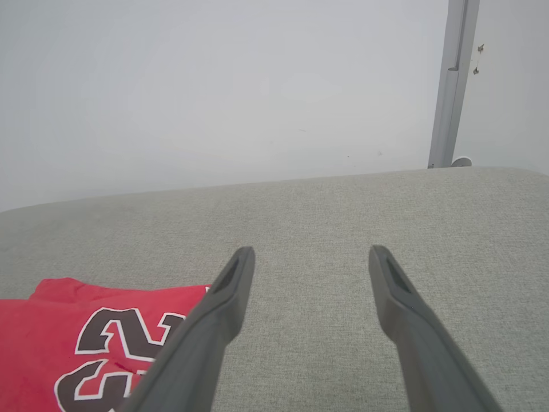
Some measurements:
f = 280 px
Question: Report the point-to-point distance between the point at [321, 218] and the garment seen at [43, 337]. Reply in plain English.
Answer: Taking depth into account, the point at [321, 218] and the garment seen at [43, 337] are 28.1 cm apart.

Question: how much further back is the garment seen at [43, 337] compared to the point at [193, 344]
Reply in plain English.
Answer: From the viewpoint, the garment seen at [43, 337] is farther than the point at [193, 344] by approximately 16.4 cm.

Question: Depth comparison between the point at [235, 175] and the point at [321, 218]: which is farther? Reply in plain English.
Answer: When the point at [235, 175] and the point at [321, 218] are compared by camera distance, the farther is the point at [235, 175].

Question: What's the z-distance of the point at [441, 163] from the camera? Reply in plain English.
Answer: The point at [441, 163] is at a depth of 62.1 cm.

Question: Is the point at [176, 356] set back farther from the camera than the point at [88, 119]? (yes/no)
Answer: no

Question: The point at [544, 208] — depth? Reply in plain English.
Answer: Looking through the camera, the point at [544, 208] is about 29.2 cm away.

